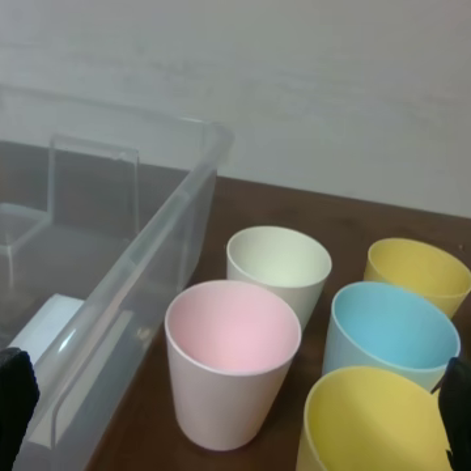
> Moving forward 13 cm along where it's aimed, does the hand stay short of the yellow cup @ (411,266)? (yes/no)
yes
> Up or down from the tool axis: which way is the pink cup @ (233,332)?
down
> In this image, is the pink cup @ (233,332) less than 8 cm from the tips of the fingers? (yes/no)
no
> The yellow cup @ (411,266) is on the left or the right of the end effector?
right
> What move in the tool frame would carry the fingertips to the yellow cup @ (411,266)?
14.8 cm to the right, then 10.0 cm down, then 23.8 cm forward
